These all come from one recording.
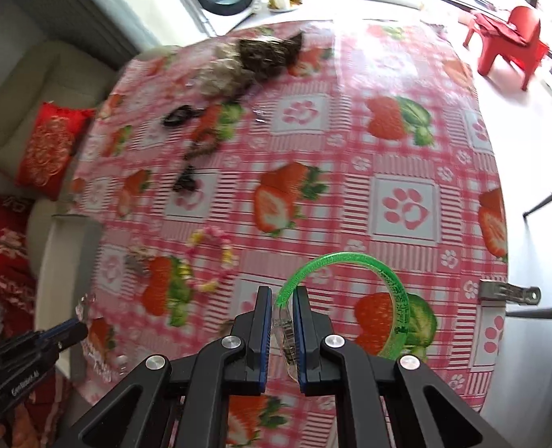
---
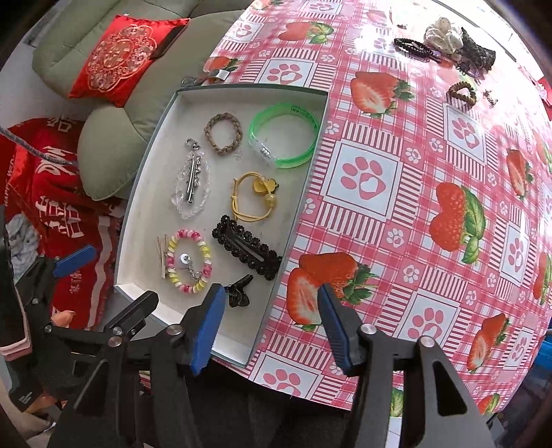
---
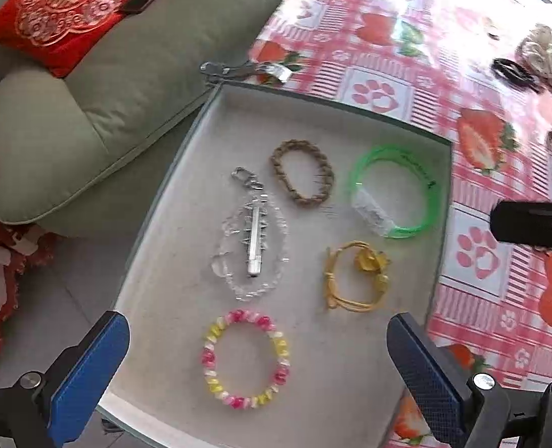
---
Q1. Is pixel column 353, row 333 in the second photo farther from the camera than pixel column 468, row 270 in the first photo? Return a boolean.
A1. False

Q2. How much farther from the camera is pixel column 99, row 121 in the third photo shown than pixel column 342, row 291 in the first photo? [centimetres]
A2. 21.6 centimetres.

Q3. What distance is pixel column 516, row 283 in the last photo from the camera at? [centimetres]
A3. 21.5 centimetres.

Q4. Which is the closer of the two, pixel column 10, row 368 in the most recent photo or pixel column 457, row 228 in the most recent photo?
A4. Pixel column 457, row 228 in the most recent photo.

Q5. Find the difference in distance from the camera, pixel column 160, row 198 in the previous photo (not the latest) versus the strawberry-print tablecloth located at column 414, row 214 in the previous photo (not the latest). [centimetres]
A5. 7.2 centimetres.

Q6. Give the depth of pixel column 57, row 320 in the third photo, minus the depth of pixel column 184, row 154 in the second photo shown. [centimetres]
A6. 54.1 centimetres.

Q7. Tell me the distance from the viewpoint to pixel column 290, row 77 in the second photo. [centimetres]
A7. 22.1 centimetres.

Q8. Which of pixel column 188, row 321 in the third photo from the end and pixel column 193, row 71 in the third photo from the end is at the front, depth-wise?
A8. Pixel column 188, row 321 in the third photo from the end.

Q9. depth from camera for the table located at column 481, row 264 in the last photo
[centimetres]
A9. 22.4 centimetres.

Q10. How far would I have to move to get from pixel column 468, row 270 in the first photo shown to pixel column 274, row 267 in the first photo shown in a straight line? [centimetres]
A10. 19.9 centimetres.

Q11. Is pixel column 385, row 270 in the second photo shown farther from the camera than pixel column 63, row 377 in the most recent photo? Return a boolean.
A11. True

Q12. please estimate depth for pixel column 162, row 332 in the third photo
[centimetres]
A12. 21.9 centimetres.

